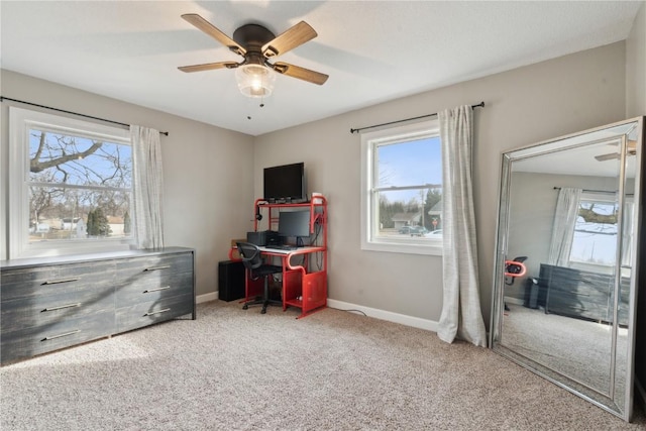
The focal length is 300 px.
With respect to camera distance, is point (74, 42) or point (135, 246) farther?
point (135, 246)

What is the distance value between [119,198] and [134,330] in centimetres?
150

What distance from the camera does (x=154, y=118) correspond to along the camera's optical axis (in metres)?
3.66

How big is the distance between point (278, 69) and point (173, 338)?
2599 millimetres

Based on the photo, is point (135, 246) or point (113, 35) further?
point (135, 246)

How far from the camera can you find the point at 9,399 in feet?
6.21

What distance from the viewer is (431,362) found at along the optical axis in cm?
240

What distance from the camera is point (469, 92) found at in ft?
9.41

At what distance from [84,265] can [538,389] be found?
372 cm

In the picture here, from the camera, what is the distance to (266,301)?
3.73 m

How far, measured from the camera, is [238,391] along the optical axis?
200 centimetres

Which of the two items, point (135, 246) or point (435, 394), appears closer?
point (435, 394)

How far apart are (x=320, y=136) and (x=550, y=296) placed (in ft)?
9.82

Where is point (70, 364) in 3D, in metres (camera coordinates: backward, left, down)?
(-2.33, 1.98, 1.17)

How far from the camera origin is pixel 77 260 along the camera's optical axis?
8.50 ft

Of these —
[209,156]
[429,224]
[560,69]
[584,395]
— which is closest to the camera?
[584,395]

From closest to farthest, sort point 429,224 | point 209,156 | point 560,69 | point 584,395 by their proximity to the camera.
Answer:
point 584,395 < point 560,69 < point 429,224 < point 209,156

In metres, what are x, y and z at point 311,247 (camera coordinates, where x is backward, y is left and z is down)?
(-3.84, 0.15, 0.42)

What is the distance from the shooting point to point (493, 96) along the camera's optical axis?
9.00 feet

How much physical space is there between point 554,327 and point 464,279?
2.37 ft

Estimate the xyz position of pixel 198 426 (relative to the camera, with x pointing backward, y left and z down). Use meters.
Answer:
(-1.66, 0.70, 1.18)

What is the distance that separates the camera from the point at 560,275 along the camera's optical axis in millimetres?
2213

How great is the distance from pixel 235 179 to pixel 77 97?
79.9 inches
